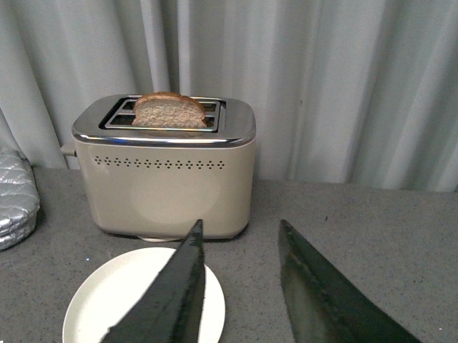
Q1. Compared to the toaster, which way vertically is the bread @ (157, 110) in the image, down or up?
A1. up

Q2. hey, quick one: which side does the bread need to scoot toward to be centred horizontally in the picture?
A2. right

